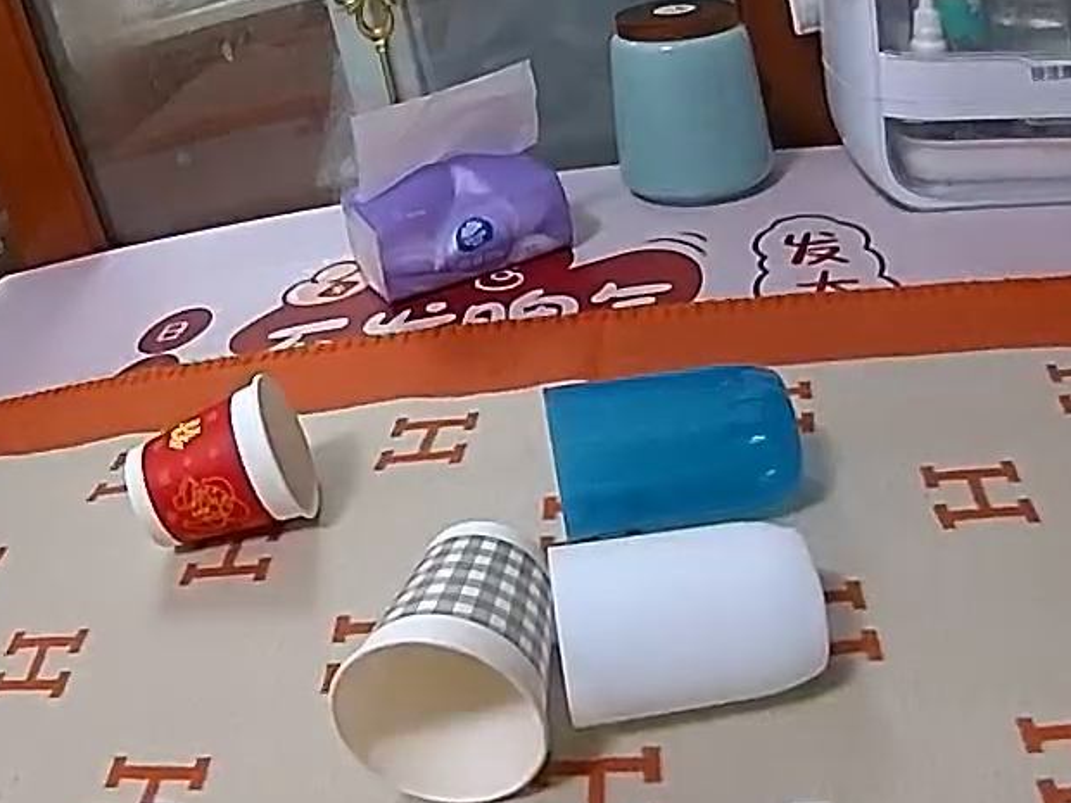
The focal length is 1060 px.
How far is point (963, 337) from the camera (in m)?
0.521
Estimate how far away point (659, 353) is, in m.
0.564
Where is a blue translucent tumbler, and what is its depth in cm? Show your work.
Position in the image: (655, 453)
Edge pixels: (553, 465), (799, 434)
Span in pixels = √((799 - 553)² + (465 - 434)²) = 248 px
Actual span ≈ 10.1 cm
Distance from the camera = focal length × actual span / span in pixels = 1060 × 10.1 / 248 = 43.2 cm
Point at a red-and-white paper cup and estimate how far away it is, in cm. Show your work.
Position in the image: (234, 468)
Edge pixels: (189, 419), (256, 530)
Span in pixels = √((256 - 189)² + (530 - 419)²) = 130 px
Actual span ≈ 6.1 cm
Distance from the camera = focal length × actual span / span in pixels = 1060 × 6.1 / 130 = 49.7 cm
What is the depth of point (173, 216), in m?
0.923
